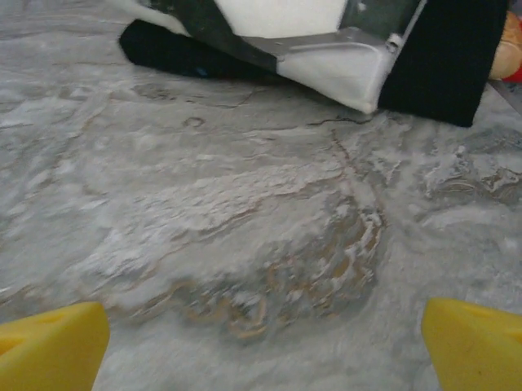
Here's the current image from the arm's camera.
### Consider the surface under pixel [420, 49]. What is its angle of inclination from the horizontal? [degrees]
About 59°.

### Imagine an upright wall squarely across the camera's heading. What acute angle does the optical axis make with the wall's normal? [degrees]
About 53°.

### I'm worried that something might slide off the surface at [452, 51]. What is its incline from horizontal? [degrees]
About 36°.

